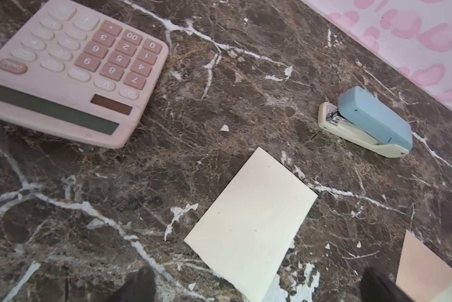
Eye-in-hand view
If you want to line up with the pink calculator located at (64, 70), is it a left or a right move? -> left
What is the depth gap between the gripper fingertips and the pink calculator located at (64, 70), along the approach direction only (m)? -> 0.157
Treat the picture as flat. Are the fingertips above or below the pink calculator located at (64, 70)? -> below
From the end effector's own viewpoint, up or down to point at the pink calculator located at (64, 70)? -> up
